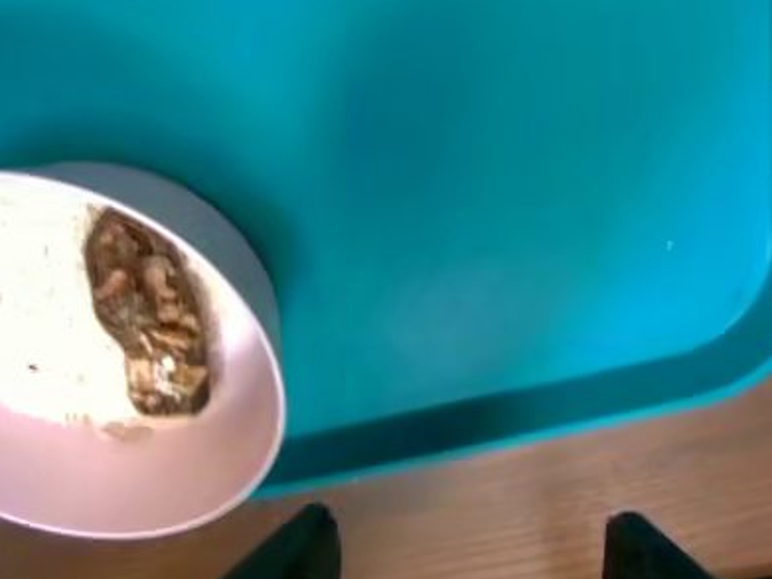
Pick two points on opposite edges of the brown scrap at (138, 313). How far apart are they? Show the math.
Physical size ≈ 2.7 cm
Edges: (101, 322), (199, 299)
Size in the image = sqrt((199 - 101)^2 + (322 - 299)^2) = 101 px
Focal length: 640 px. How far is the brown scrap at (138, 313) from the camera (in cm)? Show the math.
Distance = focal length * physical size / size in the image = 640 * 2.7 / 101 = 17.1 cm
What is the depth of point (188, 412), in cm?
21.2
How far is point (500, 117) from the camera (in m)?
0.189
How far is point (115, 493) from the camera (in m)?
0.213
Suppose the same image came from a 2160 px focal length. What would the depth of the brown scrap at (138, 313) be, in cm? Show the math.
Distance = focal length * physical size / size in the image = 2160 * 2.7 / 101 = 57.7 cm
